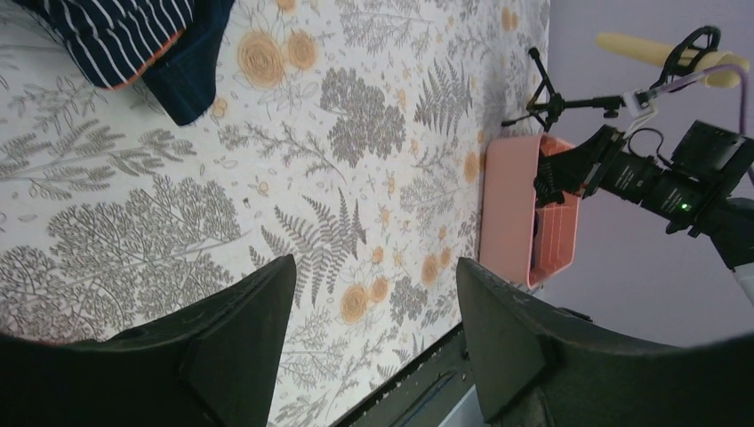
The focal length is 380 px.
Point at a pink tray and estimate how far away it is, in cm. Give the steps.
Pixel: (509, 240)
Endpoints: (525, 283), (535, 135)
Span in pixels = sqrt((535 - 525)^2 + (283 - 135)^2) = 148 px
Actual span: about 21.7 cm
Depth = focal length * actual span / span in pixels = 380 * 21.7 / 148 = 55.7 cm
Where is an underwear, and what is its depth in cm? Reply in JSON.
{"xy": [132, 39], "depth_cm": 17.1}
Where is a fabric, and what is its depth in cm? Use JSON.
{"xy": [325, 168], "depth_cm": 34.2}
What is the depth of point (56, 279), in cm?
19.9
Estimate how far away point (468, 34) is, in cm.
52.5
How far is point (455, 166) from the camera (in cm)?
53.2
